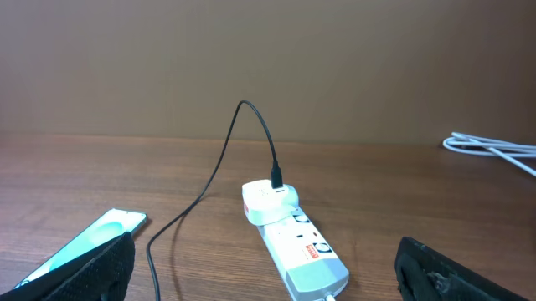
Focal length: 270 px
**Question:** how far to the phone @ x=120, y=221 from the fingertips
I need it in mm. A rough figure will do. Just the number.
**Answer:** 358

